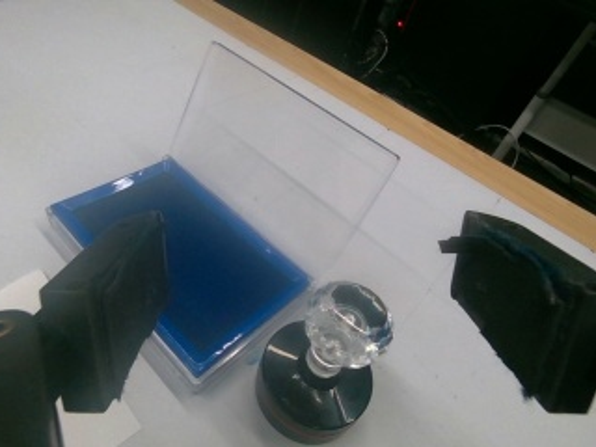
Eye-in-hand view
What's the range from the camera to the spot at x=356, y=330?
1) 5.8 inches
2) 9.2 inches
1

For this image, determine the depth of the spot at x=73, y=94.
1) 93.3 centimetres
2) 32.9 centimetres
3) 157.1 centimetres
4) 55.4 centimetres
2

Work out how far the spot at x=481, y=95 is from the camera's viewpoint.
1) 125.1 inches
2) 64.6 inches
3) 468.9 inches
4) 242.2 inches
2

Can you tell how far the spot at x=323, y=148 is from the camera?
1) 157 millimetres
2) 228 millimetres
2

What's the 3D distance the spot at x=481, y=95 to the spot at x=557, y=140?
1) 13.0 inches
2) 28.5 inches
1

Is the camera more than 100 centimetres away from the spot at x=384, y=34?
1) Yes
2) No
1

